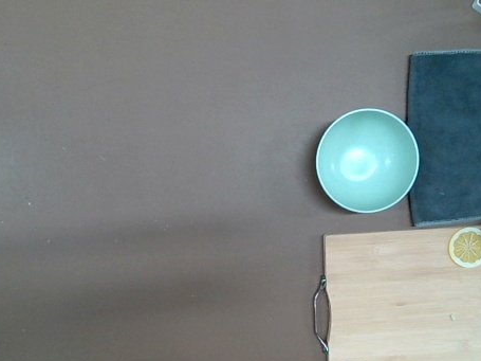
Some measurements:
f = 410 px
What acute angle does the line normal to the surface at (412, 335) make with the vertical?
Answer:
Approx. 0 degrees.
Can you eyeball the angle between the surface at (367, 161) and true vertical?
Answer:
Approx. 81 degrees.
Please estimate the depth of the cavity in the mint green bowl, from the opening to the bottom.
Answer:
Approx. 3.8 centimeters.
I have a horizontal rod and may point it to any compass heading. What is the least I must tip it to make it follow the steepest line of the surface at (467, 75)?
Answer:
Approx. 0 degrees.
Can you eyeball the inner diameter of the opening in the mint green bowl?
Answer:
Approx. 12.3 centimeters.
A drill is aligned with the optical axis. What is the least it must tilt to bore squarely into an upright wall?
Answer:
Approx. 88 degrees.
